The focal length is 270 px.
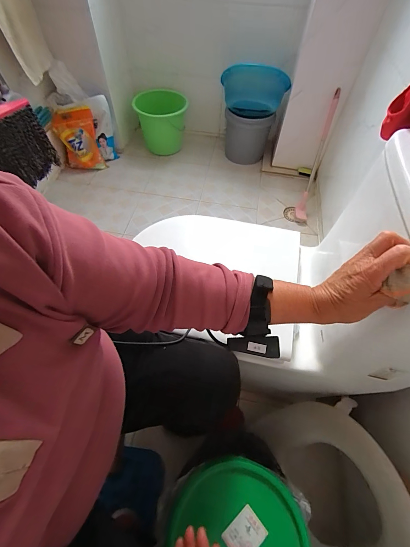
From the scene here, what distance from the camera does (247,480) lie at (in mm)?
546

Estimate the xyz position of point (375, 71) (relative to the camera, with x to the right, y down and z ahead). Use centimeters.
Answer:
(61.8, -73.1, 98.2)

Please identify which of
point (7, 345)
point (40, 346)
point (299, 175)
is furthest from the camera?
point (299, 175)

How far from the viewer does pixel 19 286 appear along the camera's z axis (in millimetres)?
201

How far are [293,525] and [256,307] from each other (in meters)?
0.470

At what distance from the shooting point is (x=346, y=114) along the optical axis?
1178mm

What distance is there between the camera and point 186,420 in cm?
48.5

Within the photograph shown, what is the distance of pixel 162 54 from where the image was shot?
1.542 metres

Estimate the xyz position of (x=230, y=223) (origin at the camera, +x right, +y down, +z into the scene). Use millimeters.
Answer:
(71, -138, 745)

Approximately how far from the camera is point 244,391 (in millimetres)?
901

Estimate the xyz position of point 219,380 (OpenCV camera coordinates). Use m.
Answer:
(0.025, 0.187, 0.476)

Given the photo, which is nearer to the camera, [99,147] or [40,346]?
[40,346]

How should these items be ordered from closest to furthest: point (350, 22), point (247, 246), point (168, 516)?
point (168, 516)
point (247, 246)
point (350, 22)

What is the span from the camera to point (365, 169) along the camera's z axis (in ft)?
4.028

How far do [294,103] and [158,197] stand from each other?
0.823 meters

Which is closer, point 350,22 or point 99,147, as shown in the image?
point 350,22

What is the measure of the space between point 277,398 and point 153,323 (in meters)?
0.669

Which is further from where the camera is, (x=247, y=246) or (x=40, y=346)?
(x=247, y=246)

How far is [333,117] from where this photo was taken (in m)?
1.250

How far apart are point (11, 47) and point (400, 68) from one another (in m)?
1.438

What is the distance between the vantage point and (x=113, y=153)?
159.8cm

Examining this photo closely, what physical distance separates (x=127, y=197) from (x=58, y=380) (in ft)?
4.535

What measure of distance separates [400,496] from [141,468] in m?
0.618
